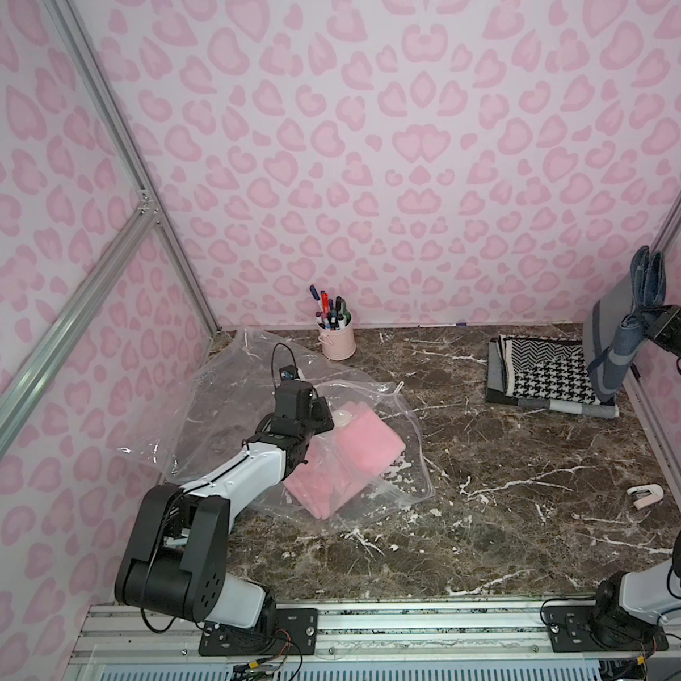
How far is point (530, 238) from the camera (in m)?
1.063
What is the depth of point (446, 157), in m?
0.915
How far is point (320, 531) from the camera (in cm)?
86.9
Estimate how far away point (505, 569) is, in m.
0.818
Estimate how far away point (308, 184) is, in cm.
95.6
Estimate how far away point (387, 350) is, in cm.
118.0
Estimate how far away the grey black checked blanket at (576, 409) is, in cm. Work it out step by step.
Opposite edges: (532, 407), (619, 411)
True span ≈ 20.2 cm
Span in the image = √((619 - 532)² + (411 - 407)²) = 87 px
Focal length ≈ 420 px
Depth = focal length × true span / span in the image = 420 × 20.2 / 87 = 97.5 cm
